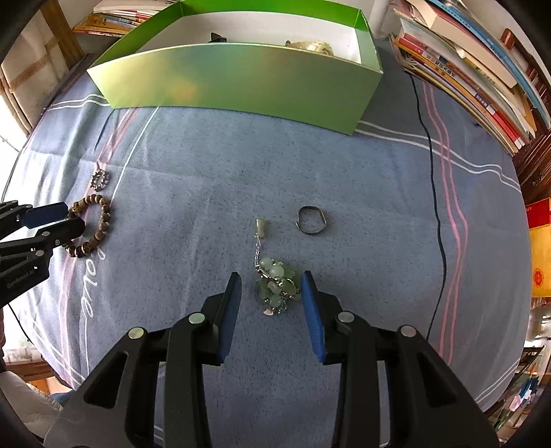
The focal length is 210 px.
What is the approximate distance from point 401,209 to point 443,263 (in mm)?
64

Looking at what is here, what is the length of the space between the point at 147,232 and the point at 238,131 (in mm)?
111

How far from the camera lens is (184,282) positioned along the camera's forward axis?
13.3 cm

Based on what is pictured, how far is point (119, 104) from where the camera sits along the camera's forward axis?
0.171 meters

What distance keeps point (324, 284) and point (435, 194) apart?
140mm

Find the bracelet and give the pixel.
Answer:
(103, 220)

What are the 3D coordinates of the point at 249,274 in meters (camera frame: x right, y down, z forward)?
(-0.015, 0.033, 0.136)

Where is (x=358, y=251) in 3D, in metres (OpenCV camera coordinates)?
(0.061, 0.019, 0.141)

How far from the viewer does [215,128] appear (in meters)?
0.168

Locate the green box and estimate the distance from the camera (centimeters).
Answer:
(240,83), 13.8 centimeters

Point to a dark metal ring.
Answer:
(311, 220)

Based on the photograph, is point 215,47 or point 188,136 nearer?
point 215,47

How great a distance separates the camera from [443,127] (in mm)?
178

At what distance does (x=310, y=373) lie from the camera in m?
0.117

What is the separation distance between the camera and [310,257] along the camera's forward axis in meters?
0.140

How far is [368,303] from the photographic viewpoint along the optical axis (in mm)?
131

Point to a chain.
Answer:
(277, 286)

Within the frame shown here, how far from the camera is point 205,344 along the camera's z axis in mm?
65

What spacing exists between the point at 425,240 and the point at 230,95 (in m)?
0.203

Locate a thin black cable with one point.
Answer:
(434, 193)

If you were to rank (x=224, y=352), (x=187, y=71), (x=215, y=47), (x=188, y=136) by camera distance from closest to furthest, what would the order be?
(x=224, y=352) < (x=215, y=47) < (x=187, y=71) < (x=188, y=136)
